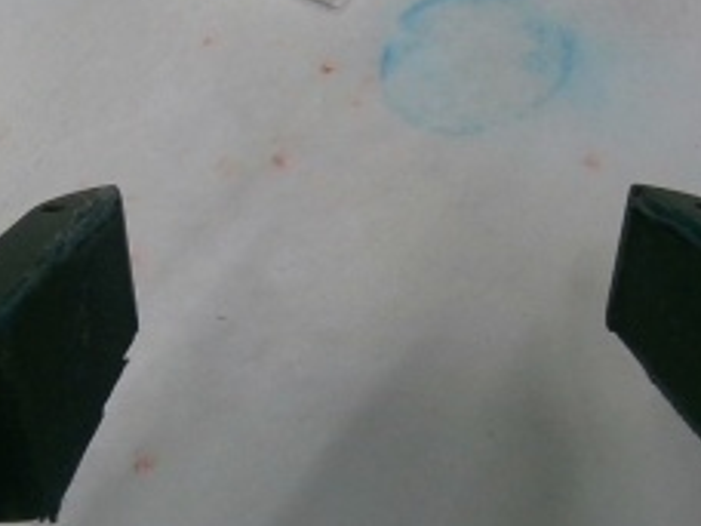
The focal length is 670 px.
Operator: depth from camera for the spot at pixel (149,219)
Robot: about 16.4 centimetres
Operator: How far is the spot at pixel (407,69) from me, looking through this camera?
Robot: about 16.5 centimetres
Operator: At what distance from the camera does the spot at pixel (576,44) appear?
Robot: about 15.5 centimetres
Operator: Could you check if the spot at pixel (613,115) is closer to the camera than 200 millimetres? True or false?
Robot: true
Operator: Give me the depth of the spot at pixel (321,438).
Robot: about 12.5 centimetres
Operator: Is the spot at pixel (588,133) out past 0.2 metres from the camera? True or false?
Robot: false
